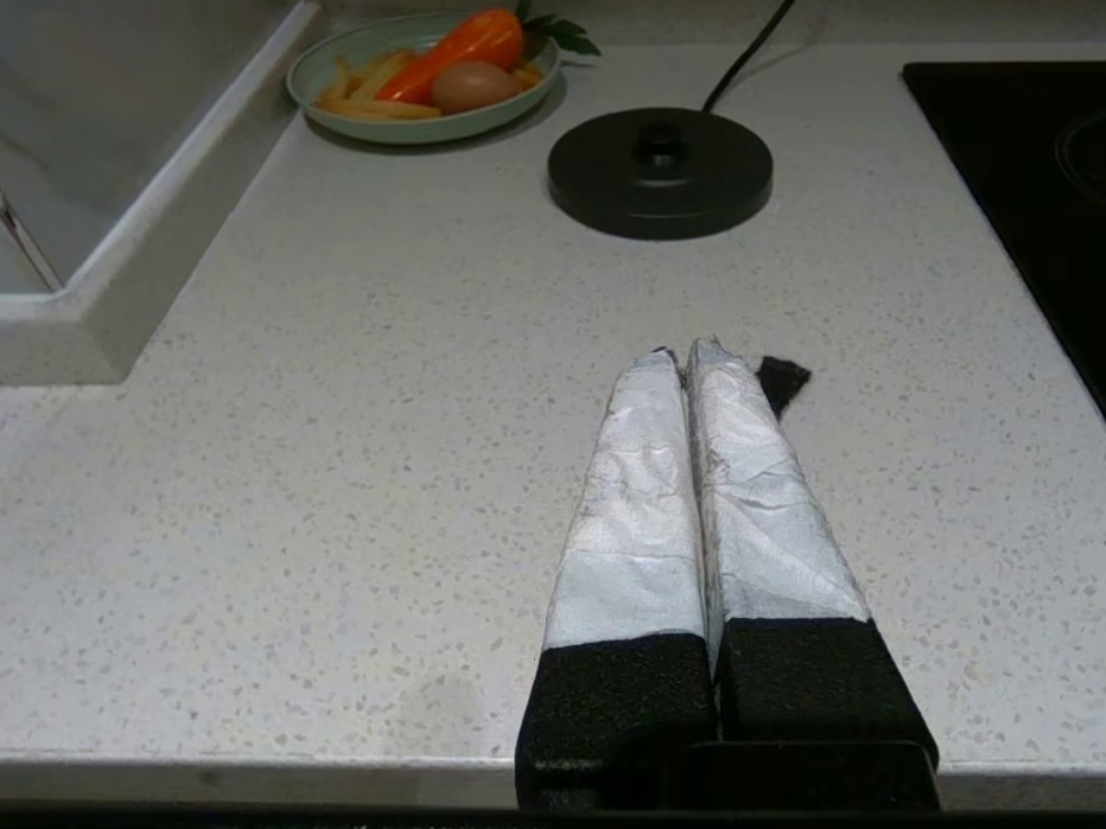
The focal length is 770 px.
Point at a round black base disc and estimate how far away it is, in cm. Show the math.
Location: (661, 171)
Edges: (548, 173), (771, 173)
Size in the image = 771 - 548 = 223 px
Physical size ≈ 13.3 cm
Depth = focal length * physical size / size in the image = 770 * 13.3 / 223 = 45.9 cm
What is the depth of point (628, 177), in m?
0.451
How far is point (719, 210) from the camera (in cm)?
42.8
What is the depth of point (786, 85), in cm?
56.2
